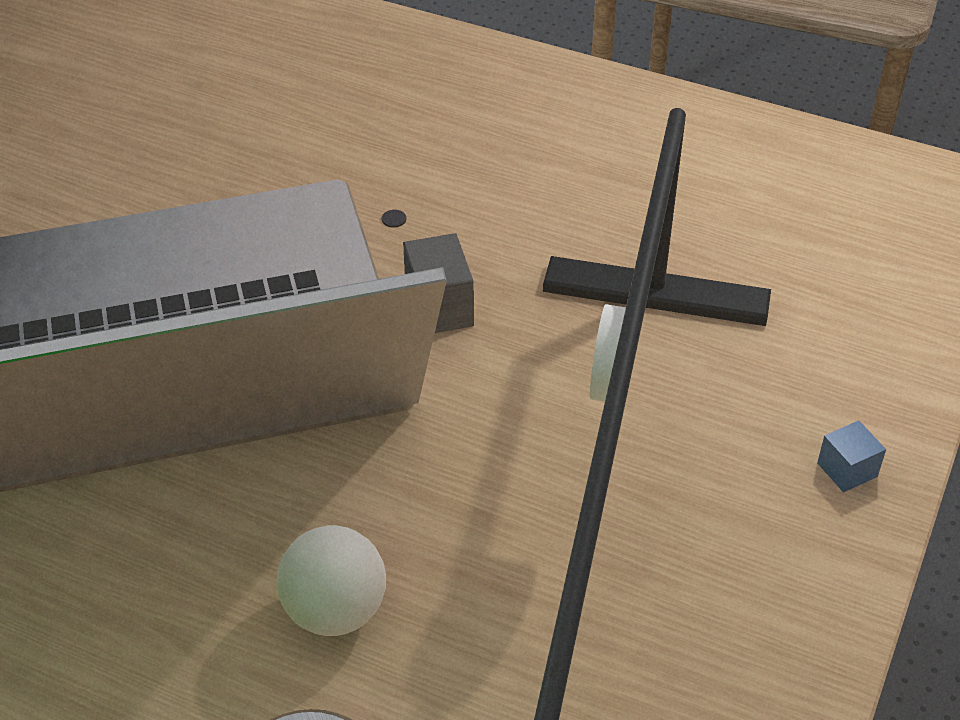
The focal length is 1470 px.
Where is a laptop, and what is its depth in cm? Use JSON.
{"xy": [205, 354], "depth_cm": 79.3}
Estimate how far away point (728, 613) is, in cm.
87.3
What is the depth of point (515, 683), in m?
0.84
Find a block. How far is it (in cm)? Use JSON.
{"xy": [456, 274], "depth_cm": 100.7}
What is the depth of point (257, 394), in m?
0.88
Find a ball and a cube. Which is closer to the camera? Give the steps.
Ball: pixel (331, 580), depth ≈ 82.0 cm
Cube: pixel (851, 456), depth ≈ 92.0 cm
Comparison: 82.0 < 92.0
Answer: ball
